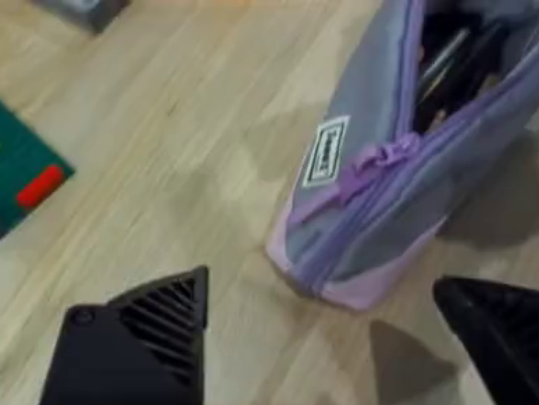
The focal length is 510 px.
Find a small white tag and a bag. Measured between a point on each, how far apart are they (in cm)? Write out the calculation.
Small white tag: pixel (325, 155), depth ≈ 27.1 cm
Bag: pixel (386, 178), depth ≈ 23.1 cm
Offset across the image ≈ 2.7 cm
Depth offset = 27.1 - 23.1 = 4.0 cm
Straight-line distance = √(offset across the image² + depth offset²) = √(2.7² + 4.0²) = 4.8 cm
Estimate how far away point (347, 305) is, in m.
0.292
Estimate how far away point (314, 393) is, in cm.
28.0
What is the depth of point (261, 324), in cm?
29.6
